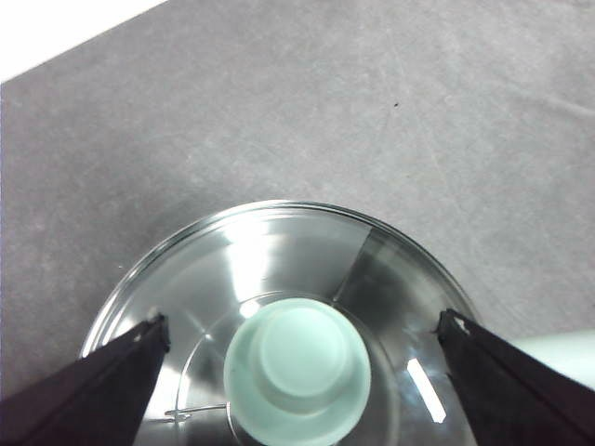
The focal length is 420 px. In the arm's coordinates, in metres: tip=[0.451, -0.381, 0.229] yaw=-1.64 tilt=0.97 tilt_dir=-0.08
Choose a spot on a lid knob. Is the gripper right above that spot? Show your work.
Lid knob: at (297, 373)
Going straight down, the gripper lands at: (307, 331)
Error right in the image: about -0.003 m
Error up in the image: about -0.011 m
Image right, in the arm's axes = (cos(yaw), sin(yaw)) = (cos(-1.64), sin(-1.64)) = (-0.069, -0.998)
Image up, in the arm's axes = (-sin(yaw), cos(yaw)) = (0.998, -0.069)
Move = error right * image right + error up * image up = -0.003 * (-0.069, -0.998) + (-0.011) * (0.998, -0.069) = (-0.011, 0.004) m
Target = tip + move = (0.451, -0.381) + (-0.011, 0.004) = (0.440, -0.377) m
Distance to move = sqrt((-0.011)^2 + 0.004^2) = 0.012 m
Lined up (within 0.02 m)? 0.012 < 0.02, so yes
